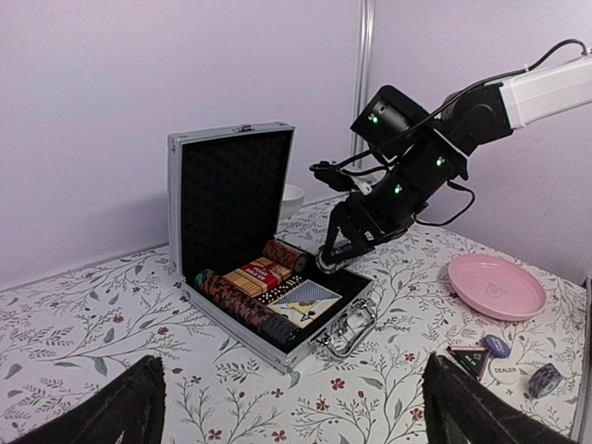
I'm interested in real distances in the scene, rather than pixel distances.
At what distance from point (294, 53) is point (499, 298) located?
2.232ft

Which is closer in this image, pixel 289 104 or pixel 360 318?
pixel 360 318

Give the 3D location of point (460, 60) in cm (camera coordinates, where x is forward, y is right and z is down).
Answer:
(64.5, 41.7, -39.2)

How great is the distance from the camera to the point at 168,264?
0.53 m

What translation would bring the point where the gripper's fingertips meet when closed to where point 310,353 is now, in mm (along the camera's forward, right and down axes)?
(264, 21, 113)

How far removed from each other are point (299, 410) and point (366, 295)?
0.710ft

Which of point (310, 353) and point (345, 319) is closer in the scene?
point (310, 353)

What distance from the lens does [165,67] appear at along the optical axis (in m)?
0.51

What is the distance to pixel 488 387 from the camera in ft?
0.97

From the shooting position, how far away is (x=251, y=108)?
2.180 ft

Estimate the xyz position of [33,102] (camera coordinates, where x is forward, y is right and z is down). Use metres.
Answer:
(0.370, -0.423, -0.188)

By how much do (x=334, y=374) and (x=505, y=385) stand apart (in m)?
0.22

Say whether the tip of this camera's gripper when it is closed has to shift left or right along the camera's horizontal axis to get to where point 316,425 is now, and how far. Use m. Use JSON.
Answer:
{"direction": "right", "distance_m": 0.023}

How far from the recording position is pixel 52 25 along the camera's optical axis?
34.2cm

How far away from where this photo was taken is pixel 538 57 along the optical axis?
1.633ft

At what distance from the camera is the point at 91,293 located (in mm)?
425

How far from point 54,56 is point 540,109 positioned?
679 millimetres

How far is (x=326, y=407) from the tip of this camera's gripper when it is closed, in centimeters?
24.7

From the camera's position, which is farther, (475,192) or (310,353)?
(475,192)

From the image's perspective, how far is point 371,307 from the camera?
44.7 centimetres

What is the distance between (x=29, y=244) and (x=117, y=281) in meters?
0.19

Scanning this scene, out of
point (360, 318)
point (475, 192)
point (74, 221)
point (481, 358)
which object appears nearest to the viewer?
point (481, 358)

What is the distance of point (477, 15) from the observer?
56.9 cm

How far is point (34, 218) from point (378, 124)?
56.6 cm

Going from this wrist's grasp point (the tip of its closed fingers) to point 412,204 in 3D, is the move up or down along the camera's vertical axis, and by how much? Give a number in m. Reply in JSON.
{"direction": "up", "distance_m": 0.066}

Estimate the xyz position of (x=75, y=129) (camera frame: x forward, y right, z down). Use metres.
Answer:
(0.437, -0.372, -0.151)

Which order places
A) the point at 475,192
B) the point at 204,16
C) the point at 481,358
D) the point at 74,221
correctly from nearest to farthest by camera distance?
the point at 481,358
the point at 74,221
the point at 204,16
the point at 475,192
